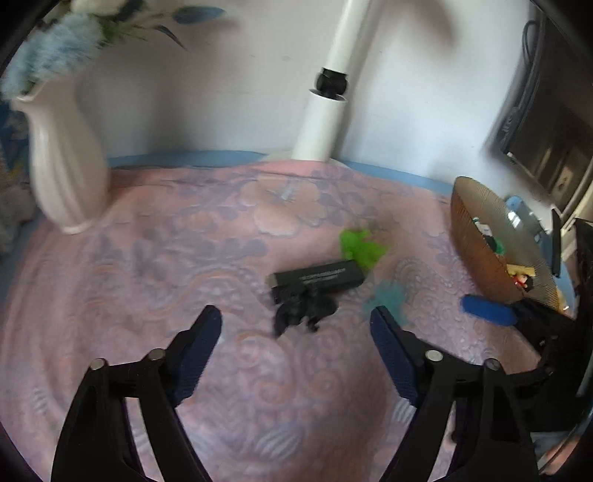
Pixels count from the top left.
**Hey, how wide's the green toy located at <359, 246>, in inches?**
about 1.7 inches

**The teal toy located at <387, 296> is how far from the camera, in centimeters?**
about 18.5 centimeters

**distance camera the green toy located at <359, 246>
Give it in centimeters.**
about 19.7 centimeters

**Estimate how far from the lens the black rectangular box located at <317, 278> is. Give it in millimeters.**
about 171 millimeters

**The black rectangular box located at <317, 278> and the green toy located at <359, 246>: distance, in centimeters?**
about 5.4 centimeters

